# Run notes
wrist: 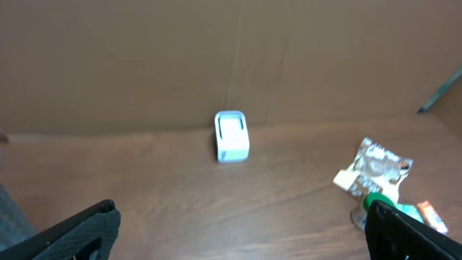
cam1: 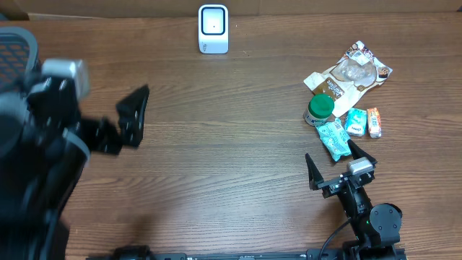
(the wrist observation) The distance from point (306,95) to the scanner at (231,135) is 290 millimetres.
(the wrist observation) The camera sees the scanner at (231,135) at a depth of 662 millimetres.
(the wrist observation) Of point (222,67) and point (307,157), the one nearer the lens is point (222,67).
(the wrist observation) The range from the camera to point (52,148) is 648 millimetres.
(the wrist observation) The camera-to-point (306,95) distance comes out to 757 millimetres.
